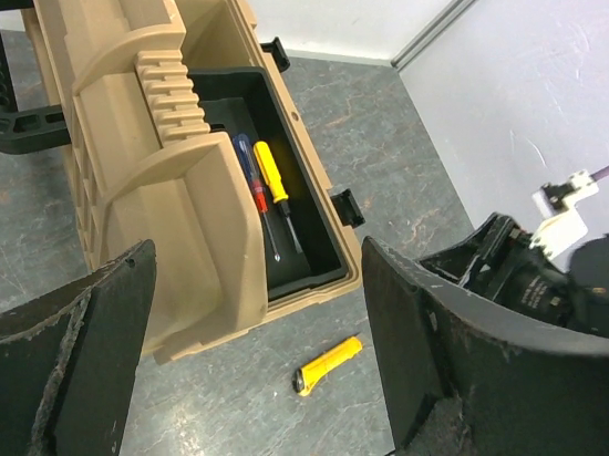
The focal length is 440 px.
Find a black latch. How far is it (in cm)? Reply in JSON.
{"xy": [351, 217], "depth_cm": 54.8}
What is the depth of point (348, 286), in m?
0.469
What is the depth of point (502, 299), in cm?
40.3
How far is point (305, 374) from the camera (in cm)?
58.0
